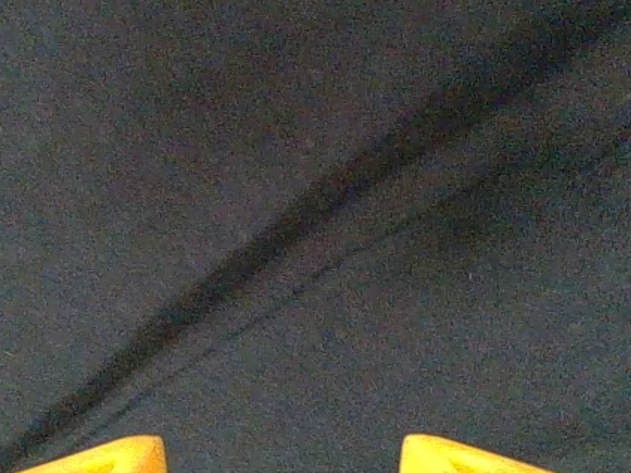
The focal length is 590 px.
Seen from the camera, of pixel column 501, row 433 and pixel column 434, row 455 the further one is pixel column 501, row 433.
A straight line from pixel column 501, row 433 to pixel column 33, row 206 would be 0.12 m long.
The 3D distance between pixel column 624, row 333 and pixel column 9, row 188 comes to 0.14 m.
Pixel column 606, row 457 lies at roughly 0.13 m from the camera.
